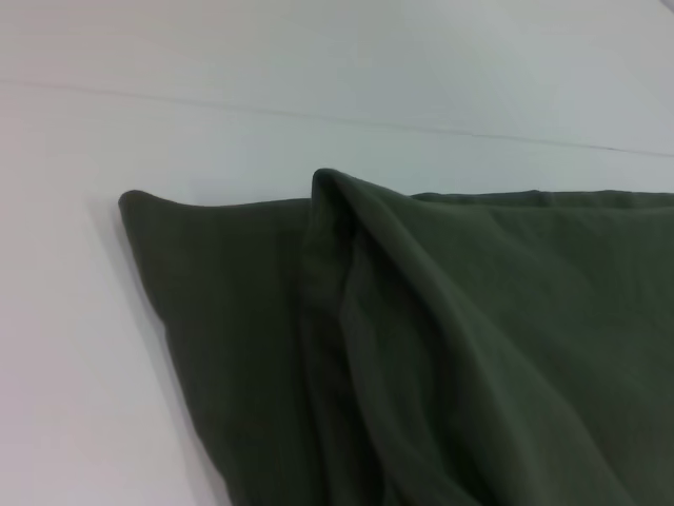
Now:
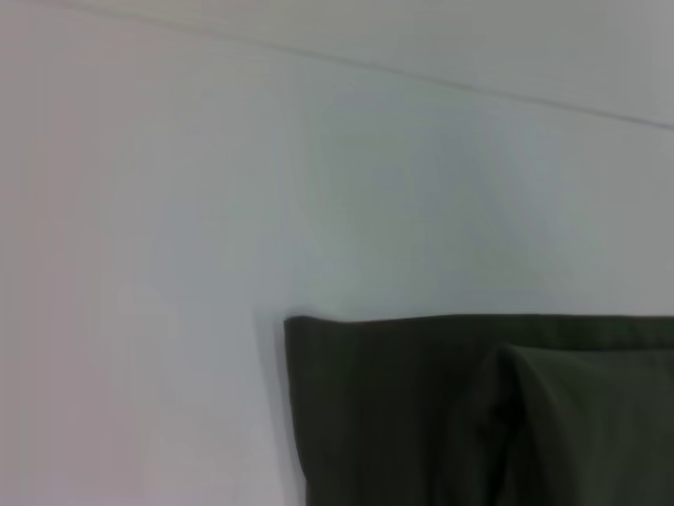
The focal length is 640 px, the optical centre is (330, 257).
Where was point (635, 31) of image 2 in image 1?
[463, 62]
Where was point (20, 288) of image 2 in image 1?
out of view
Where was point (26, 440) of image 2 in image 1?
out of view
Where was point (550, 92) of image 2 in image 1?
[390, 115]
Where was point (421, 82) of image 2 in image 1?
[252, 114]
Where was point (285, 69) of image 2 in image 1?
[93, 109]
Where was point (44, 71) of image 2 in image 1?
out of view
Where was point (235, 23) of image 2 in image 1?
[29, 72]
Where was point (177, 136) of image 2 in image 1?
out of view
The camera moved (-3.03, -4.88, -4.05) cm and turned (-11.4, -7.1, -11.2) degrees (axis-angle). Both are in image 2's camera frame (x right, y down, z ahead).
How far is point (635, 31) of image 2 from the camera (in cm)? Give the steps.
Same point in image 1: (463, 62)
Lens distortion: small
With the camera's turn undone = (463, 62) rotated by (11.4, 7.1, 11.2) degrees = (617, -56)
Disparity in y = -56 - 31 = -87 px
Pixels from centre = -56 - 257 = -313 px
Depth = (focal length · move down - pixels from centre · move ahead) / disparity = (640 · (-4.88) - (-313) · (-4.05)) / (-87) = (-3123.2 - 1267.65) / (-87) = -4390.85 / (-87) = 50.5 cm
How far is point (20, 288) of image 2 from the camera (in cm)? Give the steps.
Same point in image 1: out of view, so can't triangulate
Depth ≈ 23.7 cm
